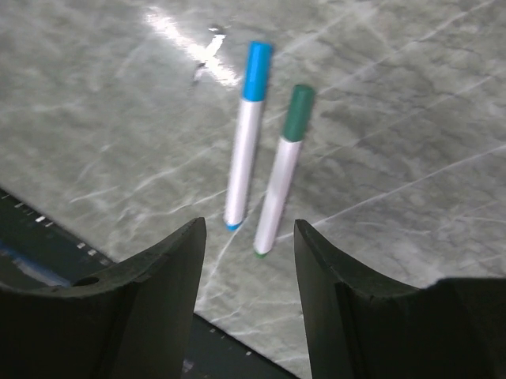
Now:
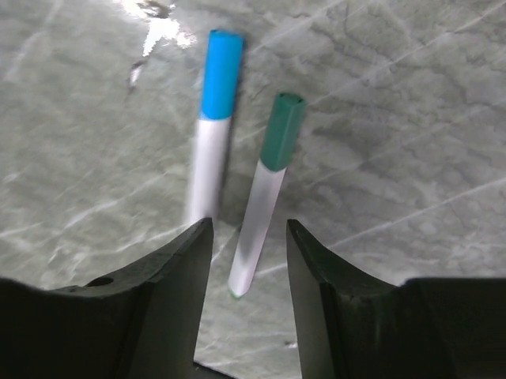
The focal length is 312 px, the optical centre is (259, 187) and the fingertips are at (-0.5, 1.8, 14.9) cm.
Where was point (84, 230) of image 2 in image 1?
[148, 193]
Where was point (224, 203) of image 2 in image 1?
[255, 172]
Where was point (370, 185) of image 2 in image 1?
[366, 160]
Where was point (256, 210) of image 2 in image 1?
[278, 179]
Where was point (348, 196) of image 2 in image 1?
[349, 168]
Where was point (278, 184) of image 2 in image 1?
[295, 155]
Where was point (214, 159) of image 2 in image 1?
[249, 134]
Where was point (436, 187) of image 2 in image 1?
[420, 162]
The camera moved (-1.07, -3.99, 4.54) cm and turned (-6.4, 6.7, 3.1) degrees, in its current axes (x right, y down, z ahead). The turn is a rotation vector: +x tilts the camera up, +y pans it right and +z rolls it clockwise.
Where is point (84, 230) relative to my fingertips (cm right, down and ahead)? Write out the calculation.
Match in image 1: (148, 193)
Lens distortion: small
Corrected for the turn = (148, 193) rotated by (6.4, -6.7, -3.1) degrees = (104, 165)
Shift in y = 165 - 230 = -65 px
Pixels from centre = 165 - 187 = -22 px
Depth = (focal length × move down - pixels from centre × move ahead) / shift = (312 × (-3.99) - (-22) × 4.54) / (-65) = (-1244.88 - (-99.88)) / (-65) = -1145 / (-65) = 17.6 cm
Right of the camera = (x - centre x) × depth / focal length = (84 - 259) × 17.6 / 312 = -9.9 cm
Down from the camera = (y - centre y) × depth / focal length = (230 - 187) × 17.6 / 312 = 2.4 cm
Offset = (right, down, depth) - fingertips = (-9.9, 2.4, 17.6) - (-0.5, 1.8, 14.9) = (-9.4, 0.6, 2.7) cm
If I closed now, would that point be between the fingertips? no
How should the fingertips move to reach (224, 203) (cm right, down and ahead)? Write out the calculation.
Match in image 1: (255, 172)
Lens distortion: small
Corrected for the turn = (255, 172) rotated by (6.4, -6.7, -3.1) degrees = (216, 138)
Shift in y = 138 - 203 = -65 px
Pixels from centre = 138 - 187 = -49 px
Depth = (focal length × move down - pixels from centre × move ahead) / shift = (312 × (-3.99) - (-49) × 4.54) / (-65) = (-1244.88 - (-222.46)) / (-65) = -1022.42 / (-65) = 15.7 cm
Right of the camera = (x - centre x) × depth / focal length = (224 - 259) × 15.7 / 312 = -1.8 cm
Down from the camera = (y - centre y) × depth / focal length = (203 - 187) × 15.7 / 312 = 0.8 cm
Offset = (right, down, depth) - fingertips = (-1.8, 0.8, 15.7) - (-0.5, 1.8, 14.9) = (-1.3, -1.0, 0.8) cm
If I closed now, would that point be between the fingertips? maybe
